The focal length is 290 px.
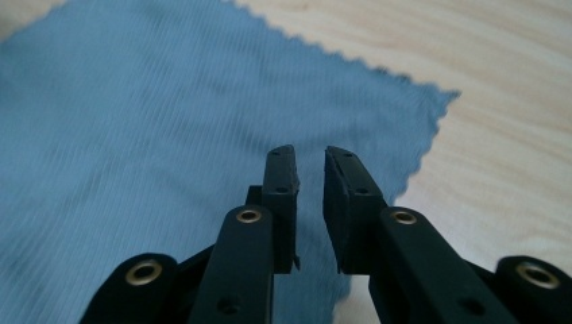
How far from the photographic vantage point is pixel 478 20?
0.639 feet

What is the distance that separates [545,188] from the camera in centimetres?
13.8

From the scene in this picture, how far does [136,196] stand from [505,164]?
0.584 ft

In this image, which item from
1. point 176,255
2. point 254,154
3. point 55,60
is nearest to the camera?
point 176,255

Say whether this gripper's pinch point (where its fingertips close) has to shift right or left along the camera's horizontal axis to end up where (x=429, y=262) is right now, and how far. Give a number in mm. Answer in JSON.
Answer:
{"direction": "right", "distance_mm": 17}

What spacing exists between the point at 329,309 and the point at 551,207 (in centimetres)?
11.3

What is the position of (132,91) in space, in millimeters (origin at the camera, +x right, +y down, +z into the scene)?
(-85, -39, 163)

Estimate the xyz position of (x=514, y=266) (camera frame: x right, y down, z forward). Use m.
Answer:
(0.043, 0.020, 0.055)

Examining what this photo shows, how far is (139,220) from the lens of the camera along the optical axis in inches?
5.07

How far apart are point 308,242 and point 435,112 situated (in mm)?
99

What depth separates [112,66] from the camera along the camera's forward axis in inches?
6.76

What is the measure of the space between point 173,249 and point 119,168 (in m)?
0.050

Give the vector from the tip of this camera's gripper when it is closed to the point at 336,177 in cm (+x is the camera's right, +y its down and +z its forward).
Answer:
(0.6, -0.2, -2.7)

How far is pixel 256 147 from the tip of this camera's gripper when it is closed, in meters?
0.044

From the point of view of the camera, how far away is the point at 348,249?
7.3 centimetres

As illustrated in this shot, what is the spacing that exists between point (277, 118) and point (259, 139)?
0.053ft

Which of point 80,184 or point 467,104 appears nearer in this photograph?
point 80,184

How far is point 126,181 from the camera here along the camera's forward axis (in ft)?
0.450

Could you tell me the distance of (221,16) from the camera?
0.633 ft

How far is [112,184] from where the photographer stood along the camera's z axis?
5.37 inches

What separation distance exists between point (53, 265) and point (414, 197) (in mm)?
158

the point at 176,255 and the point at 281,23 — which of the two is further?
the point at 281,23

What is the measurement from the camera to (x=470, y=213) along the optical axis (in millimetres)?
132

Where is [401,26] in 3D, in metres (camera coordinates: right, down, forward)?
(0.076, -0.089, 0.191)

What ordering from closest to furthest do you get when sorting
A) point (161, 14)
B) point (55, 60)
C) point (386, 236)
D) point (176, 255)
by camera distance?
1. point (386, 236)
2. point (176, 255)
3. point (55, 60)
4. point (161, 14)

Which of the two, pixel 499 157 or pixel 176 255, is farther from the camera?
pixel 499 157

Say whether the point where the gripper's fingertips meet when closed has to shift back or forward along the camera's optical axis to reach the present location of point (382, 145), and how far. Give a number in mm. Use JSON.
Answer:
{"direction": "forward", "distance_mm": 36}
